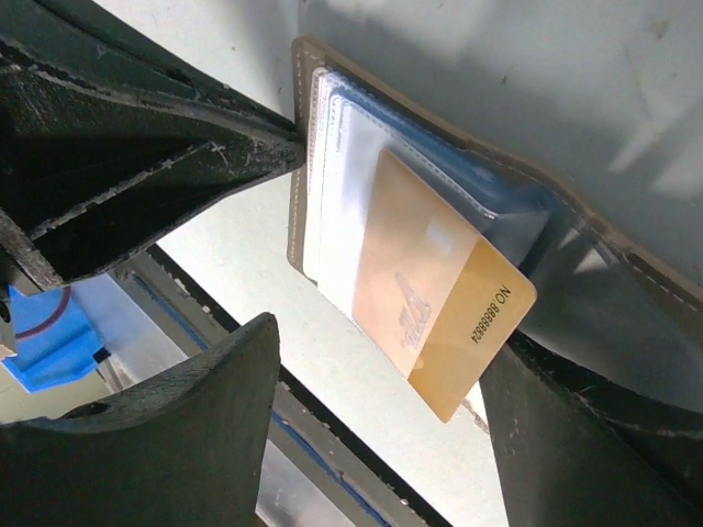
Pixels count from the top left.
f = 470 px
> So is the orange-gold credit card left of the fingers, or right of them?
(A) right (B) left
A
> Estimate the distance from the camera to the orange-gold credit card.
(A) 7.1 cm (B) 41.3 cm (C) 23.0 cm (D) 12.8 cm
D
